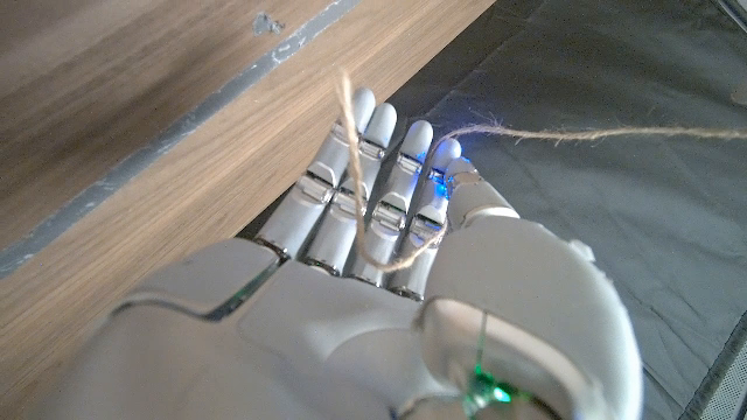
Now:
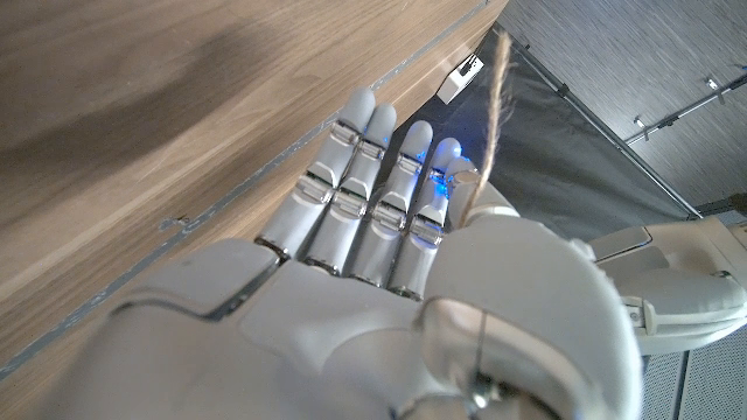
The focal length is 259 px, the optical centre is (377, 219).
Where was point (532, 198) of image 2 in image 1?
[637, 111]
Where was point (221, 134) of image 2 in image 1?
out of view
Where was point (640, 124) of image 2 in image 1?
out of view
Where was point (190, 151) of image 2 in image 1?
out of view
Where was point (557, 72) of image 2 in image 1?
out of view
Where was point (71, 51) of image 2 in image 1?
out of view
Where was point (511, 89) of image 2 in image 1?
out of view
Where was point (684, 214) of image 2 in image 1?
out of view
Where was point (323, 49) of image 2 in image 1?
out of view
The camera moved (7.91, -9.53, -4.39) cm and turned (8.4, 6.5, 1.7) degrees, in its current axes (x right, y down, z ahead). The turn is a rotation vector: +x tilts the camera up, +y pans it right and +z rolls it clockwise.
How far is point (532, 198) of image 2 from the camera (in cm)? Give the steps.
In image 1: (637, 111)
Lens distortion: small, but non-square pixels can throw off triangulation
Estimated depth ~ 71.7 cm
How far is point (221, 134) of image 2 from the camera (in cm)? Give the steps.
In image 1: out of view, so can't triangulate
Estimated depth ~ 19.6 cm
